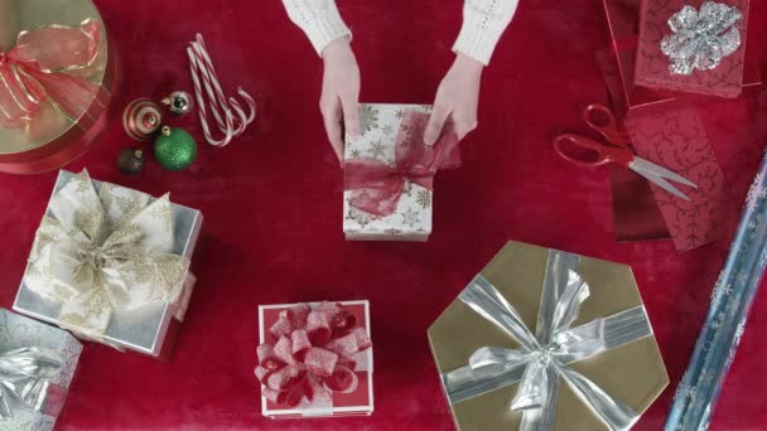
1. Before the grasp: does the silver gift box at (143, 319) fit within a 0.5 m grip aperture?
yep
2. Longest side of the scissors — how long?
0.20 m
3. How long is it, the red organza ribbon at (406, 166)?
0.16 m
4. Roughly how long would you say the striped candy cane at (216, 97) is?
0.14 m
